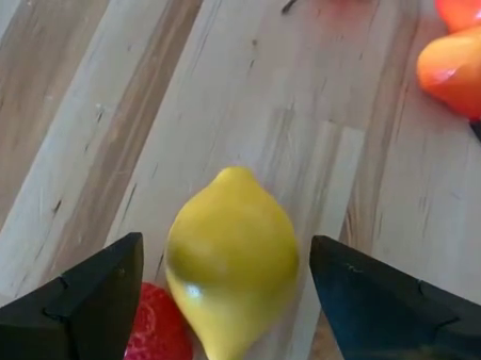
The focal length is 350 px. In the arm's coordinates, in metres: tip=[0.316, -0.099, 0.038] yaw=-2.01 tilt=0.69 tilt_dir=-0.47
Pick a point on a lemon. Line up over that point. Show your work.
Lemon: at (231, 264)
Spot straight below the gripper: (226, 254)
Offset right in the image ≈ 0.000 m
Offset up in the image ≈ -0.005 m
Image right, in the arm's axes = (cos(yaw), sin(yaw)) = (cos(-2.01), sin(-2.01)) = (-0.425, -0.905)
Image up, in the arm's axes = (-sin(yaw), cos(yaw)) = (0.905, -0.425)
Move = offset right · image right + offset up · image up = 0.000 · (-0.425, -0.905) + (-0.005) · (0.905, -0.425) = (-0.005, 0.002) m
New position = tip + move = (0.316, -0.099) + (-0.005, 0.002) = (0.311, -0.097) m
Distance to move = √((-0.005)² + 0.002²) = 0.005 m
Lined up to begin with (within 0.02 m)? 0.005 < 0.02, so yes
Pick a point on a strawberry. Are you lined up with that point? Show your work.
Strawberry: at (157, 330)
Spot straight below the gripper: (226, 254)
Offset right in the image ≈ -0.021 m
Offset up in the image ≈ -0.023 m
Image right, in the arm's axes = (cos(yaw), sin(yaw)) = (cos(-2.01), sin(-2.01)) = (-0.425, -0.905)
Image up, in the arm's axes = (-sin(yaw), cos(yaw)) = (0.905, -0.425)
Move = offset right · image right + offset up · image up = -0.021 · (-0.425, -0.905) + (-0.023) · (0.905, -0.425) = (-0.012, 0.029) m
New position = tip + move = (0.316, -0.099) + (-0.012, 0.029) = (0.304, -0.070) m
Distance to move = √((-0.012)² + 0.029²) = 0.031 m
Lined up (within 0.02 m)? 0.031 ≥ 0.02, so no
